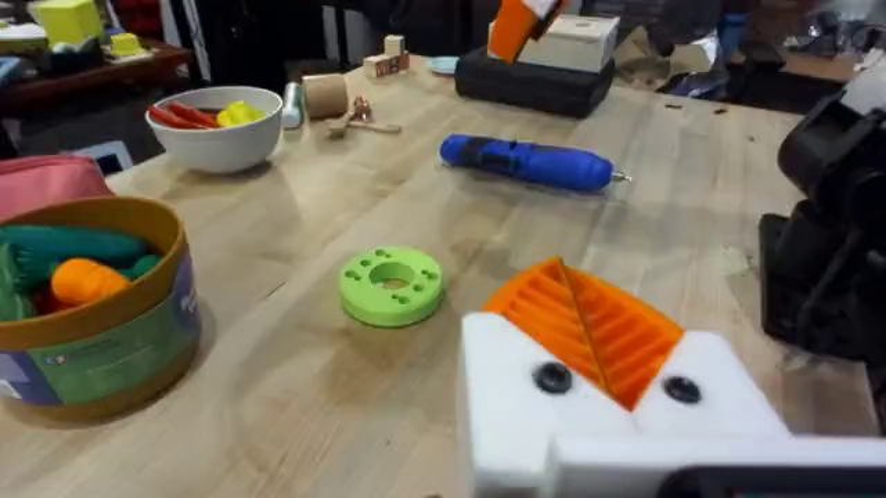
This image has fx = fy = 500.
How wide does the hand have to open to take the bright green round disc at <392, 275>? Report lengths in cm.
8.3
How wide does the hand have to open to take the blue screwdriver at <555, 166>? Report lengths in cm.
4.3
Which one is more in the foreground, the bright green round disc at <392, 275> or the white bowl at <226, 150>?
bright green round disc
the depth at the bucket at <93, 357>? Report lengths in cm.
29.0
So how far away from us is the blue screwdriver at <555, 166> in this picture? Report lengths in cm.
57.1
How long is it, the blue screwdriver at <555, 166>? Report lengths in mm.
233
